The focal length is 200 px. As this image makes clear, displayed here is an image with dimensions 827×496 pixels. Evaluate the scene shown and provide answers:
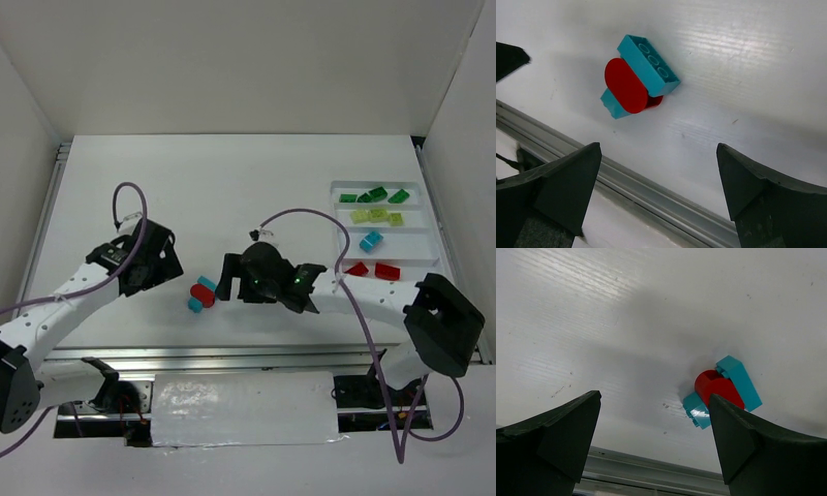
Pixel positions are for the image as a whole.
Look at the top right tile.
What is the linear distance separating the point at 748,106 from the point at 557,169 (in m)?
0.156

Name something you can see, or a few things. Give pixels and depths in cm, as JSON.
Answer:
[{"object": "long cyan brick", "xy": [648, 58], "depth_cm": 19.5}, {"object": "red lego", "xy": [625, 85], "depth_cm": 20.7}]

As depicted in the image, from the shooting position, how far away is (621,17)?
228mm

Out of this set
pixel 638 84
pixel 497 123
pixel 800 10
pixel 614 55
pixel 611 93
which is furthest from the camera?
pixel 497 123

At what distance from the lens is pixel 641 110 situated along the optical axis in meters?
0.205

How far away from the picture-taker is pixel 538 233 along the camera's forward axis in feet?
0.260

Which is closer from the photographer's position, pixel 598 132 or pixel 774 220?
pixel 774 220

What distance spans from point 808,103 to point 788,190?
122 mm

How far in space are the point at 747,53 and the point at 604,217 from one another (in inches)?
12.42

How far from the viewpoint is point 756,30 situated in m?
0.165

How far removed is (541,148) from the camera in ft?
1.323

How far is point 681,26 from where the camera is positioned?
0.195m

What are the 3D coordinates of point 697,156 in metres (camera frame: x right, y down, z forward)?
(0.033, 0.037, 0.220)

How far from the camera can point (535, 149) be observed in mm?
400

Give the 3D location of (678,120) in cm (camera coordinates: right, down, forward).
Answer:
(1.4, -0.3, 22.1)

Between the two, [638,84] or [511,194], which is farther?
[638,84]

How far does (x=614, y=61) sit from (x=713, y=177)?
16.0 centimetres

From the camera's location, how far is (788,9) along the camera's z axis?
0.151 meters
